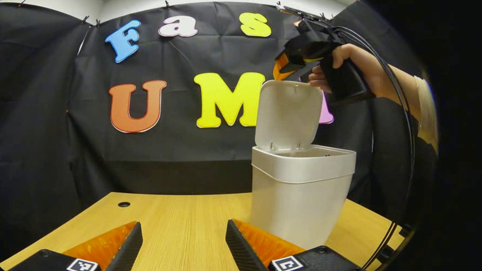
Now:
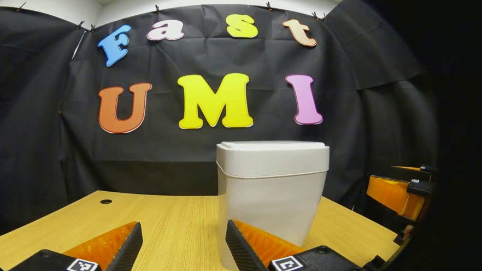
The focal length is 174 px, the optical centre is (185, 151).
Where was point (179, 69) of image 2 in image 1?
[194, 66]
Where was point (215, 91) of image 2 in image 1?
[232, 90]
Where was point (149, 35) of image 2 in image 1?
[161, 31]
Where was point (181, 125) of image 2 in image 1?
[198, 124]
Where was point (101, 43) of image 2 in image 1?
[108, 38]
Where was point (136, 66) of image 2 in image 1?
[149, 63]
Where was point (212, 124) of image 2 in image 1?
[230, 123]
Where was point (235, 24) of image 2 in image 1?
[249, 23]
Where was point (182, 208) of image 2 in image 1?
[205, 209]
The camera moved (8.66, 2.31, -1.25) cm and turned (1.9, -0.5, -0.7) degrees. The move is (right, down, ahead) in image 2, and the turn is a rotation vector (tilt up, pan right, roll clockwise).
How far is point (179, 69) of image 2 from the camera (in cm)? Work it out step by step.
Same point in image 1: (194, 66)
Lens distortion: too large to triangulate
Depth: about 77.3 cm
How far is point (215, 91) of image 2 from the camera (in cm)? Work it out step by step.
Same point in image 1: (232, 90)
Lens distortion: too large to triangulate
Depth: about 75.2 cm
